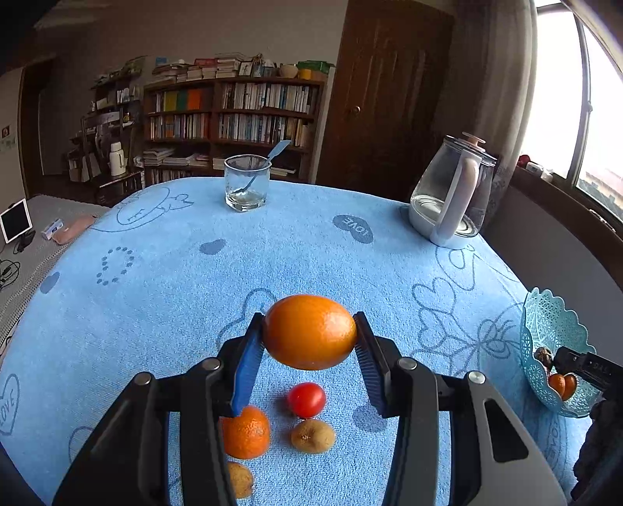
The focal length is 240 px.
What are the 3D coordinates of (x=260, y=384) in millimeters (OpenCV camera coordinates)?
(-38, 100, 165)

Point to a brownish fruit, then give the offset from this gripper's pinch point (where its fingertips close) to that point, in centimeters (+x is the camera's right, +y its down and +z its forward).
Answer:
(312,436), offset (0.3, 8.0, -0.9)

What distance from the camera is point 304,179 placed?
1867 millimetres

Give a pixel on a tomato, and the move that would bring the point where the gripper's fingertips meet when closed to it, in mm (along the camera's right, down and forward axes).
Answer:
(307, 399), offset (-1, 63, 13)

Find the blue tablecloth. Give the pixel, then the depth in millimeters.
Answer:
[156,296], 205 millimeters

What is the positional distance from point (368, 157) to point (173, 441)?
2.023 m

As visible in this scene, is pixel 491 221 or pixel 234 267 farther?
pixel 491 221

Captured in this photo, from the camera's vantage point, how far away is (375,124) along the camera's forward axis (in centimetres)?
163.7

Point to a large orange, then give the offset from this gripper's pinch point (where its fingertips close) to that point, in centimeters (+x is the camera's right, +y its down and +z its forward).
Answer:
(310, 331), offset (0.1, -0.4, -3.5)

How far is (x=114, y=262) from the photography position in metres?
0.219

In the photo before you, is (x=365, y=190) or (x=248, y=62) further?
(x=365, y=190)

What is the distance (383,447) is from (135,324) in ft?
0.777

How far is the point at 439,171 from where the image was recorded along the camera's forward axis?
1.231ft

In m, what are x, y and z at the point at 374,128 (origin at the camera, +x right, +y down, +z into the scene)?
(0.523, -1.022, 1.658)

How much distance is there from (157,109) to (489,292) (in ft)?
8.450

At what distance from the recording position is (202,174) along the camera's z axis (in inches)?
73.18

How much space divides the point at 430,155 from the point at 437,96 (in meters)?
0.553

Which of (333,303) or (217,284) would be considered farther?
(217,284)

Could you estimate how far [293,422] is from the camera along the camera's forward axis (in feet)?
0.474

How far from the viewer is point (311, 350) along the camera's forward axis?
0.095 metres

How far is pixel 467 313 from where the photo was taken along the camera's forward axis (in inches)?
10.06

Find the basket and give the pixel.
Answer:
(545,323)

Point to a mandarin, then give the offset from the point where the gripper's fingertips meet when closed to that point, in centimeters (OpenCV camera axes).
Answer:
(246,432), offset (-3.6, 6.7, -2.3)
